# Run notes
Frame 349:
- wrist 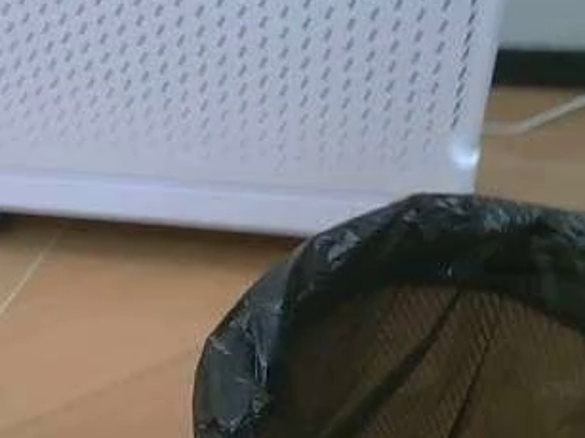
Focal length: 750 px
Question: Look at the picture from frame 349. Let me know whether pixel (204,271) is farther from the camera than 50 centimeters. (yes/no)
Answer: yes

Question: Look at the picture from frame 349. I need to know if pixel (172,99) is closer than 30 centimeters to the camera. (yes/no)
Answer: no

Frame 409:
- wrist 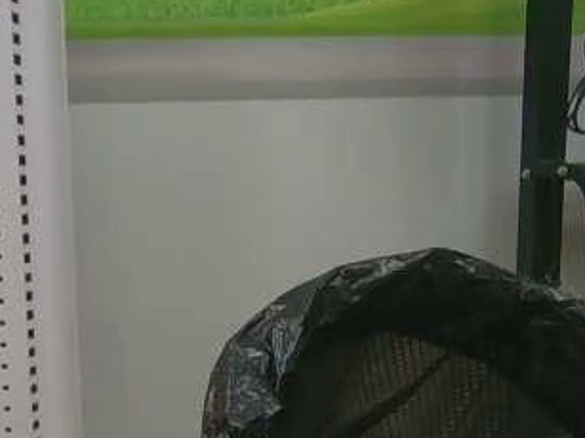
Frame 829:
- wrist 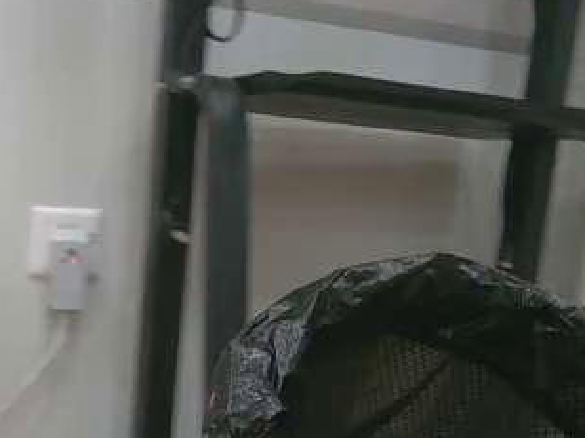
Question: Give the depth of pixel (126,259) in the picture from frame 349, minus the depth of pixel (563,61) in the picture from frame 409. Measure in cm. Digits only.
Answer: -27.2

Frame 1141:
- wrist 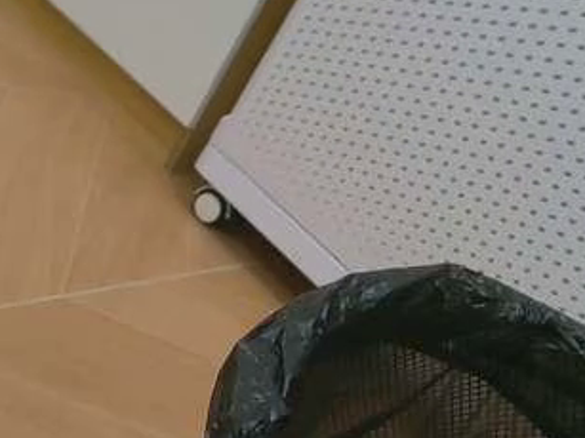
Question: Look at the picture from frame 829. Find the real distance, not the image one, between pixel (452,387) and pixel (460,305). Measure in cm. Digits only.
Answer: 3.5

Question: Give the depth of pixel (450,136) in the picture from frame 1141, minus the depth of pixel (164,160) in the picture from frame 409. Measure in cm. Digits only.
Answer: -22.0

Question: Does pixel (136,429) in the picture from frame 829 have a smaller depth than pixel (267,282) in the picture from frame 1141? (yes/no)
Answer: yes

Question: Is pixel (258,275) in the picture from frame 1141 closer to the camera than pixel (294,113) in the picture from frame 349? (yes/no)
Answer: no

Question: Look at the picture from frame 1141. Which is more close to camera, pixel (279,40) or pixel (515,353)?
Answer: pixel (515,353)

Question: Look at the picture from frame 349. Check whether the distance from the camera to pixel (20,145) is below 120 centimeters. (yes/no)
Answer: yes

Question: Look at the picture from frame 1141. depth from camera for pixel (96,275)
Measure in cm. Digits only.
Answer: 79.3

